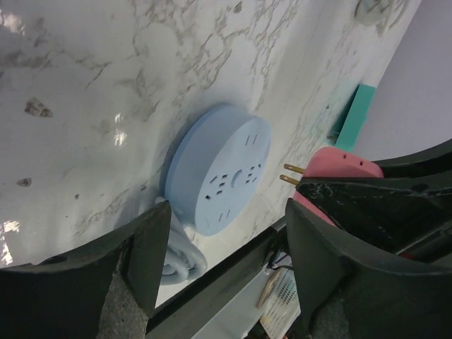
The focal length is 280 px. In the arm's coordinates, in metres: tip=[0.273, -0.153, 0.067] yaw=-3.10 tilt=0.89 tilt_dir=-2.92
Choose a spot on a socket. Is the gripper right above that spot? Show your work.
Socket: pixel (219, 170)
Spot straight below the gripper: (155, 159)
Offset right in the image ≈ 0.028 m
Offset up in the image ≈ -0.011 m
Image right, in the arm's axes = (cos(yaw), sin(yaw)) = (cos(-3.10), sin(-3.10)) = (-0.999, -0.042)
Image up, in the arm's axes = (-sin(yaw), cos(yaw)) = (0.042, -0.999)
Move = offset right × image right + offset up × image up = 0.028 × (-0.999, -0.042) + (-0.011) × (0.042, -0.999) = (-0.028, 0.010) m
New position = tip + move = (0.273, -0.153) + (-0.028, 0.010) = (0.245, -0.143) m
Distance to move = √((-0.028)² + 0.010²) = 0.030 m
Lined up (within 0.02 m)? 0.030 ≥ 0.02, so no
